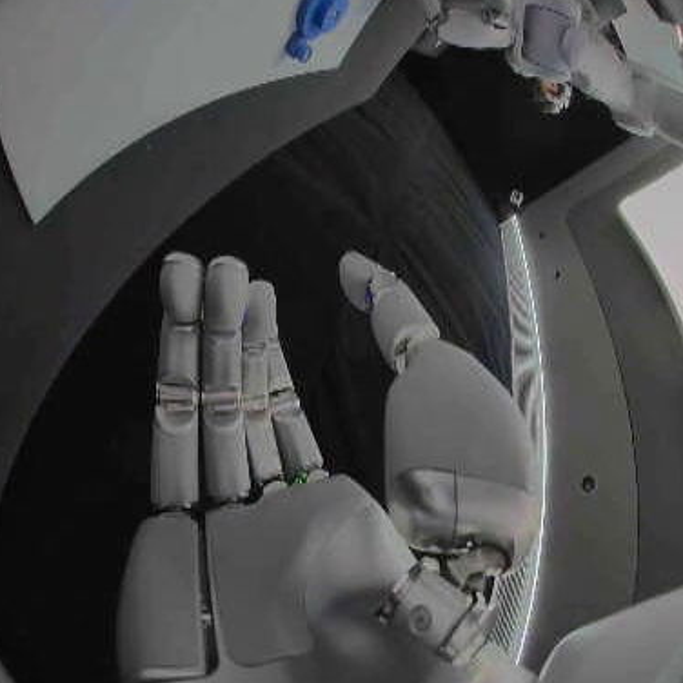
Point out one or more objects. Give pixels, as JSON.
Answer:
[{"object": "board", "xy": [137, 29]}, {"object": "blue disc", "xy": [320, 11]}]

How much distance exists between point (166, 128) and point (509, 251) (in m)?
3.365

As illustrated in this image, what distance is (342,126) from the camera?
1.031 metres

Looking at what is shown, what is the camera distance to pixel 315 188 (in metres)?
0.818

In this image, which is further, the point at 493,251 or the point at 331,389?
the point at 493,251

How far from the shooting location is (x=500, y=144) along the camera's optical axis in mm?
2281

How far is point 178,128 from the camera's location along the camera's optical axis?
13.7 cm

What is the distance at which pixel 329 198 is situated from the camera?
2.789 feet

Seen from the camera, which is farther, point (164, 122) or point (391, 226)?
point (391, 226)

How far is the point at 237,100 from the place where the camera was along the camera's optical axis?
178 millimetres

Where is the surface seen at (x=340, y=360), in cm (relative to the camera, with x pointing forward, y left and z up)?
(72.2, 0.2, -4.5)

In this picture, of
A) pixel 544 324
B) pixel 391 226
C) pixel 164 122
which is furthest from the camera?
pixel 544 324

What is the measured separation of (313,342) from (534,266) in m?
2.669

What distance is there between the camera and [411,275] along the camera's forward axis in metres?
1.053

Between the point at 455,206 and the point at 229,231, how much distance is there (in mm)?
1766

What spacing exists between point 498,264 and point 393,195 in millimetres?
1771

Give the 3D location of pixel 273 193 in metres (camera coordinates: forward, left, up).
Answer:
(0.707, 0.214, 0.377)

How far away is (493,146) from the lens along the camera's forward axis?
234.1cm
